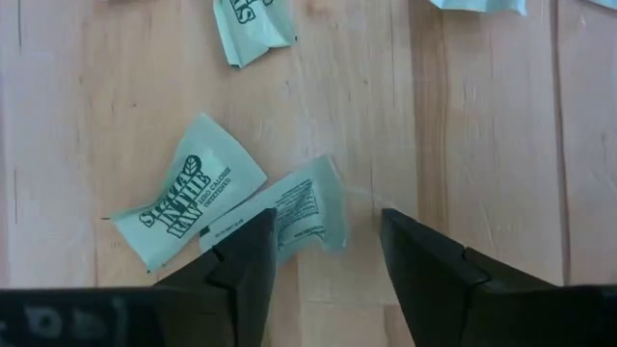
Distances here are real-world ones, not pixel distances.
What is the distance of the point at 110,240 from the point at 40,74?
0.08m

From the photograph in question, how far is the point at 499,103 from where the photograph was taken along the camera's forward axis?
0.10 m

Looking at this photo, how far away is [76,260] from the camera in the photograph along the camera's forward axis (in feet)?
0.44

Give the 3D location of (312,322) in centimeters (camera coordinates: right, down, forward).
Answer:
(0.2, 5.5, 11.4)

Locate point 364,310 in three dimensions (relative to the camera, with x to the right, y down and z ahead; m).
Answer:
(0.021, 0.049, 0.111)

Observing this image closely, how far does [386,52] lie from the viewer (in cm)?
10.8

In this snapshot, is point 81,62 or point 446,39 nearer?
point 446,39

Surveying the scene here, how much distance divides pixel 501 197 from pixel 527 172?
0.01 m

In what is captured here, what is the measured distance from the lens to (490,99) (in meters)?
0.10

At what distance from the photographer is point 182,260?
124 millimetres

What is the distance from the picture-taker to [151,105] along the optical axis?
12.5 cm

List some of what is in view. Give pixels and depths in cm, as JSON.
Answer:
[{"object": "pale green packet", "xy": [300, 214], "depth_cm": 11.3}]

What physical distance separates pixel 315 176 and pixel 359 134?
0.02 m

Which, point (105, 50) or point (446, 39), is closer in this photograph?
point (446, 39)

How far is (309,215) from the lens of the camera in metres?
0.11

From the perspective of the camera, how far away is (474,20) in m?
0.10

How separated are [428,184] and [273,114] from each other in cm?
6.0
